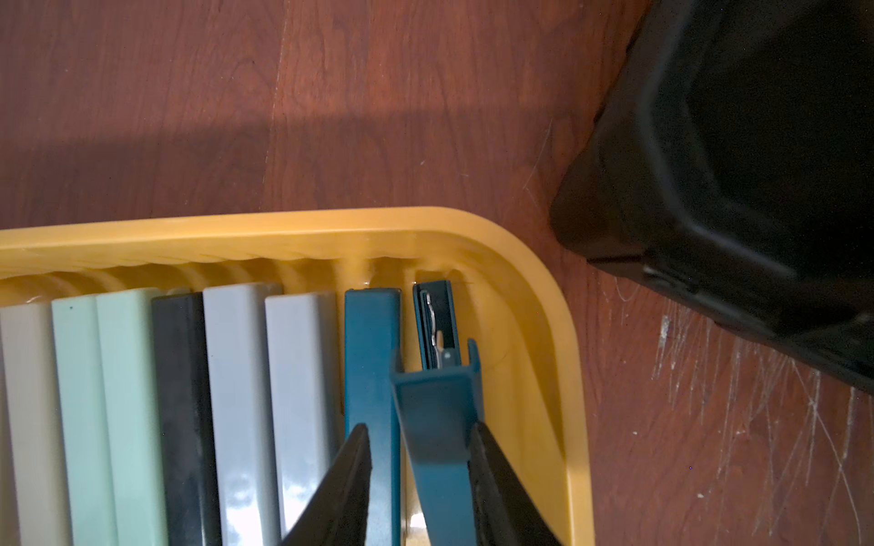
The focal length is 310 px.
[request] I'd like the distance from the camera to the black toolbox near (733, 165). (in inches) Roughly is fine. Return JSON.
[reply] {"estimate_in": 2}
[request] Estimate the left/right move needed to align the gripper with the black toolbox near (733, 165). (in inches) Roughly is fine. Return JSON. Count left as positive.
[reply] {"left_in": -2}
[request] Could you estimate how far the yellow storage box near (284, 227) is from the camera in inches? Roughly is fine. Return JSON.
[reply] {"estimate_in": 4}
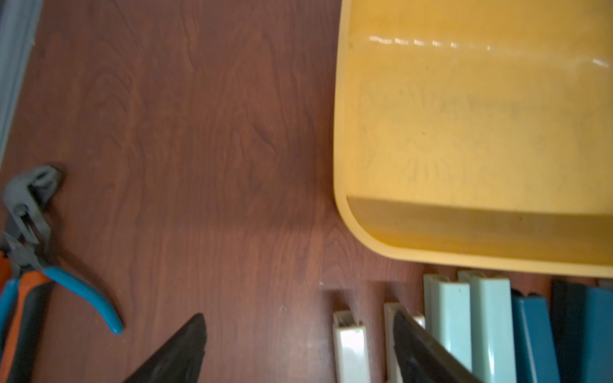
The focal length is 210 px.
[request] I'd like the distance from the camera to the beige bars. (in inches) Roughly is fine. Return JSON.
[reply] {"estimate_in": 7}
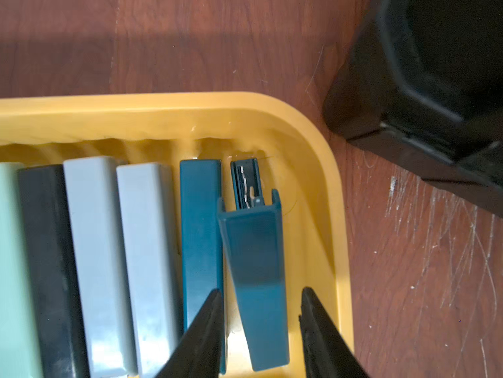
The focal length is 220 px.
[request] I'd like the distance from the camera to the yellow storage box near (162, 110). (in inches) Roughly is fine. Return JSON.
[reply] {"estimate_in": 4}
